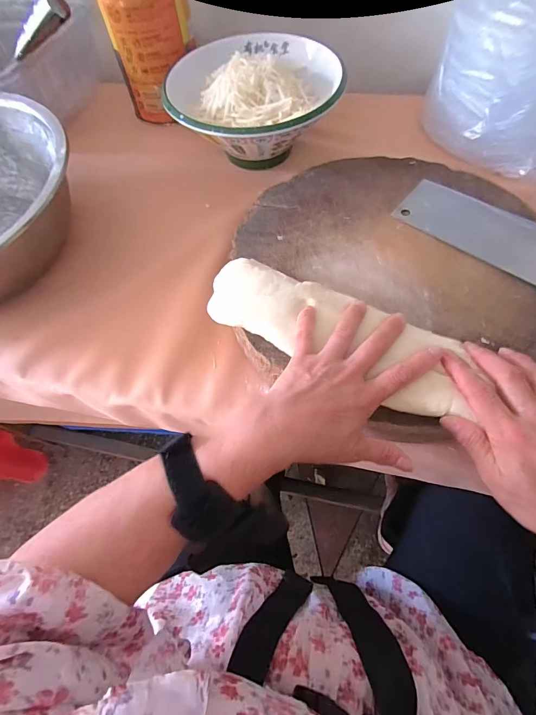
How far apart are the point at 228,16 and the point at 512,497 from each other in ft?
2.467

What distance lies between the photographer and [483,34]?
402 millimetres

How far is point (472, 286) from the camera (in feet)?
1.175

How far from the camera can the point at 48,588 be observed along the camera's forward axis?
7.05 inches

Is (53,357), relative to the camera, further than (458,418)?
Yes

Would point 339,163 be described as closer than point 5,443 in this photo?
Yes

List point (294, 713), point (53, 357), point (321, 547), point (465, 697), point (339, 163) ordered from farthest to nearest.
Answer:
point (321, 547)
point (339, 163)
point (53, 357)
point (465, 697)
point (294, 713)

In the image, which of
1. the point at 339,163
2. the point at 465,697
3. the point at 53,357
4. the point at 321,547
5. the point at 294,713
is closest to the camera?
the point at 294,713

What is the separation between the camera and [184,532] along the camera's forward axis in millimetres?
218

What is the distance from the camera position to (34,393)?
39.7cm

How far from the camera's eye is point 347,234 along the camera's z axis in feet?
1.321

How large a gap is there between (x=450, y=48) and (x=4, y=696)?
715 mm

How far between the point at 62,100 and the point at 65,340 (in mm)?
450

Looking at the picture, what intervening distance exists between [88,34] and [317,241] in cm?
60.3

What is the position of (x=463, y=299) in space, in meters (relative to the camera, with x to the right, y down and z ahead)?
(0.197, -0.059, 0.354)

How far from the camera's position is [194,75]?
0.480m

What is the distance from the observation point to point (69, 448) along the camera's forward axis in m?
1.046

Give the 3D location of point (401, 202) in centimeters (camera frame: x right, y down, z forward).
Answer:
(15.8, -18.4, 41.7)

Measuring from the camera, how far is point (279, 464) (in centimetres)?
23.5

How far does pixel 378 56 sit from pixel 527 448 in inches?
26.82

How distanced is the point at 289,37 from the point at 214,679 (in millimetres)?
720

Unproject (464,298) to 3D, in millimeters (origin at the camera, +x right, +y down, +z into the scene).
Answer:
(198, -59, 353)

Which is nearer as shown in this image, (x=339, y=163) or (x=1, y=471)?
(x=339, y=163)
